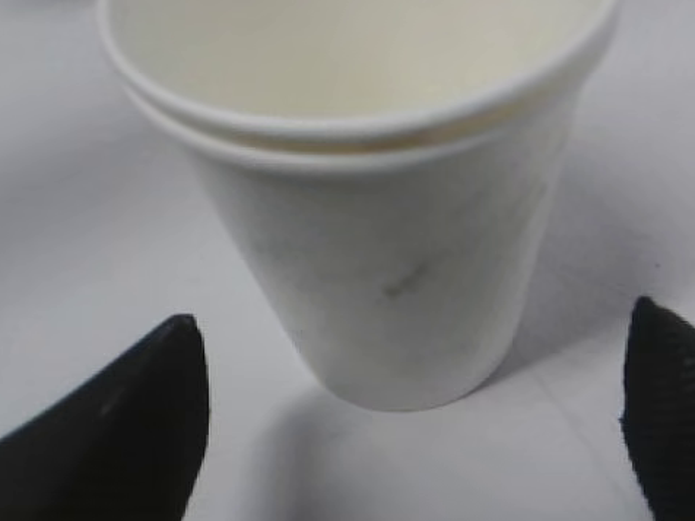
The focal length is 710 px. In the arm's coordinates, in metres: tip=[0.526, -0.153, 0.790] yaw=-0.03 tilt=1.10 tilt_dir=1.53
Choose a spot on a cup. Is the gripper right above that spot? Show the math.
Cup: at (355, 25)
Going straight down, the gripper lands at: (412, 432)
Error right in the image ~ -0.012 m
Error up in the image ~ 0.063 m
Image right, in the arm's axes = (cos(yaw), sin(yaw)) = (cos(-0.03), sin(-0.03)) = (1.000, -0.030)
Image up, in the arm's axes = (-sin(yaw), cos(yaw)) = (0.030, 1.000)
Move = error right * image right + error up * image up = -0.012 * (1.000, -0.030) + 0.063 * (0.030, 1.000) = (-0.010, 0.063) m
New position = tip + move = (0.526, -0.153) + (-0.010, 0.063) = (0.516, -0.090) m
Length of the move = sqrt((-0.010)**2 + 0.063**2) = 0.064 m
Lined up (within 0.02 m)? 0.064 >= 0.02, so no
